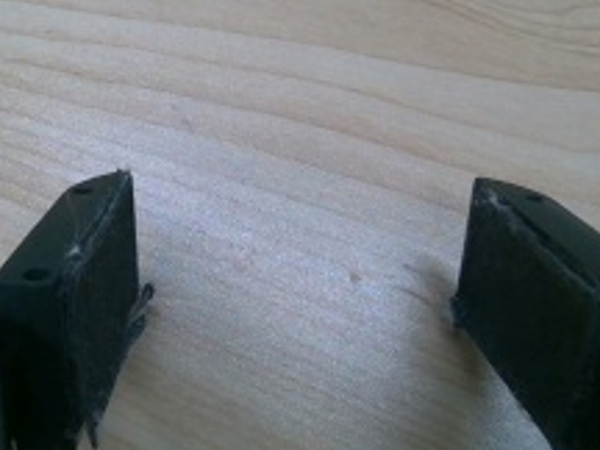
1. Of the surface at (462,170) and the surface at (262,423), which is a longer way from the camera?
The farther one is the surface at (462,170).
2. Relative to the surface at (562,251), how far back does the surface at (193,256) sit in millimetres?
The gap is 37 millimetres.
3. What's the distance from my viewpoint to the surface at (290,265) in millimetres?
It's 113 millimetres away.
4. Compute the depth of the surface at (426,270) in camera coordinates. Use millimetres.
116 millimetres or so.
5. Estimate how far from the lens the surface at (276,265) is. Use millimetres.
The surface at (276,265) sits about 113 millimetres away.
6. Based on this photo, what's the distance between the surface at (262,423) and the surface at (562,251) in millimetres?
About 54 millimetres, straight-line.
